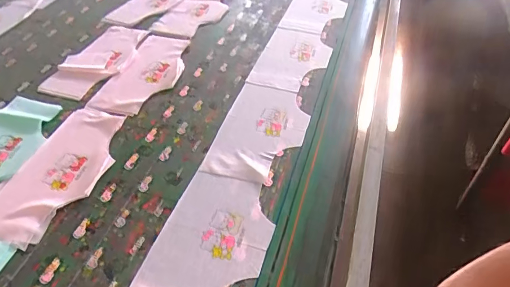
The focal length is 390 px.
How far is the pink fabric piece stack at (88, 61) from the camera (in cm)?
96.1
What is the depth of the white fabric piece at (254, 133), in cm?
77.4
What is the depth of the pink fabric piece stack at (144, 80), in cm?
91.6
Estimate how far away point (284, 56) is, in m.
0.959
